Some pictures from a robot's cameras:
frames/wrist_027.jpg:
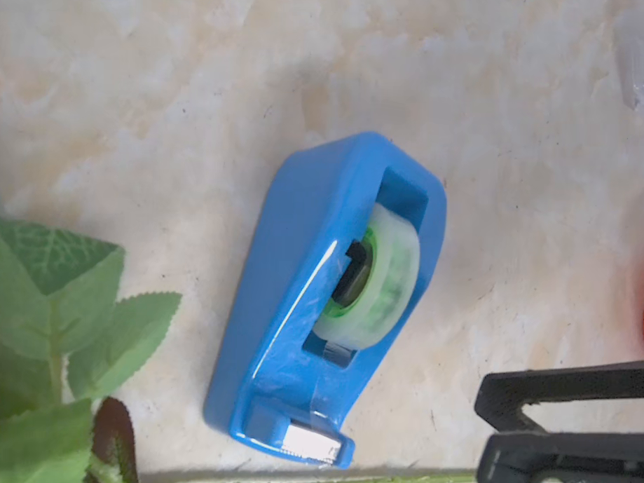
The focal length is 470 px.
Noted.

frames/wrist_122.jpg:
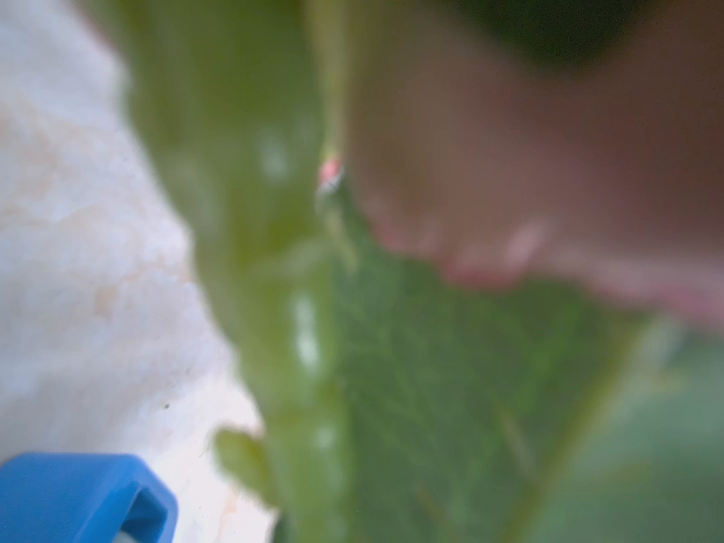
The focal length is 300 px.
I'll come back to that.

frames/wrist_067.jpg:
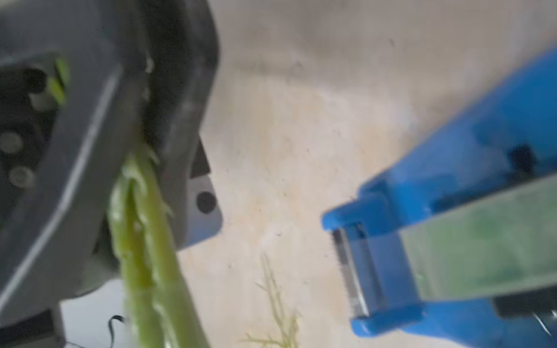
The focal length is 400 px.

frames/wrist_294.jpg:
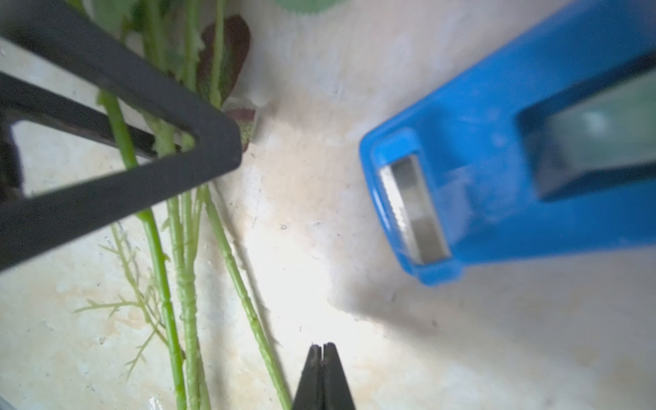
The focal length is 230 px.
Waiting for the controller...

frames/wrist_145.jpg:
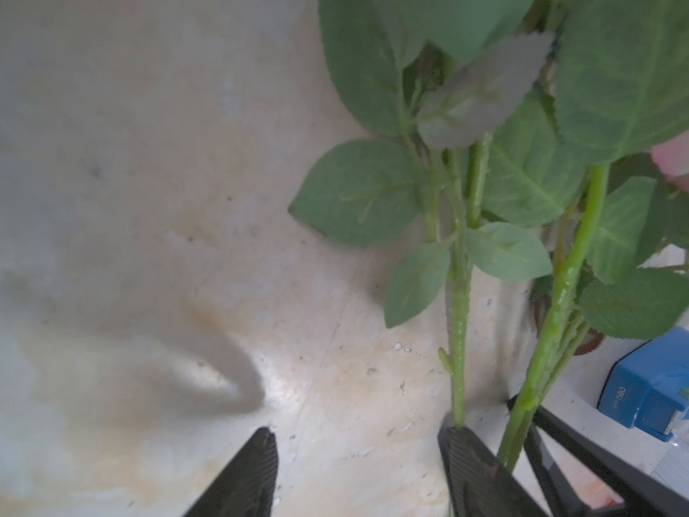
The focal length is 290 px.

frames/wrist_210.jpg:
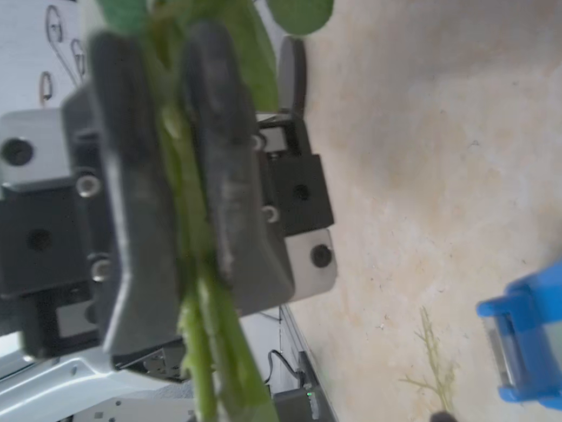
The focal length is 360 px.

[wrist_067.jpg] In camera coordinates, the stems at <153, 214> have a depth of eight centimetres.
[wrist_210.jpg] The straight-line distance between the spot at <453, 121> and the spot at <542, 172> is seven centimetres.
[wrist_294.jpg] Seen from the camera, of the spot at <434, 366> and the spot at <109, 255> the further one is the spot at <109, 255>.
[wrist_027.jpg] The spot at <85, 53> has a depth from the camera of sixteen centimetres.
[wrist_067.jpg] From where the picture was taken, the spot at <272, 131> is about twenty-three centimetres away.
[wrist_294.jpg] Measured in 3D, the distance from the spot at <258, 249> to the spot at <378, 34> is ten centimetres.
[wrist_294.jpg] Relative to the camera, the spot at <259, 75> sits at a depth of ten centimetres.
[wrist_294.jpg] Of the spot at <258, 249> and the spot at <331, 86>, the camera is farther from the spot at <258, 249>.
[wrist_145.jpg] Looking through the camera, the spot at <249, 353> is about nine centimetres away.
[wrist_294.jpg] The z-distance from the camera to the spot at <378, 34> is nine centimetres.
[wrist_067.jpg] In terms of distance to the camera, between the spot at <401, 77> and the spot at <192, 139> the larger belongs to the spot at <401, 77>.
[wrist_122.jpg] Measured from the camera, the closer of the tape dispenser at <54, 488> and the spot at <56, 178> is the tape dispenser at <54, 488>.
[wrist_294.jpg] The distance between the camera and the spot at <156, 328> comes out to fifteen centimetres.
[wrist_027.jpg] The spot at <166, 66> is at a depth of eighteen centimetres.
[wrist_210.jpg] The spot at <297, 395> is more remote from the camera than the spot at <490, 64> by thirty-five centimetres.
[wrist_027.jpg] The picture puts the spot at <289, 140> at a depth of twenty-one centimetres.
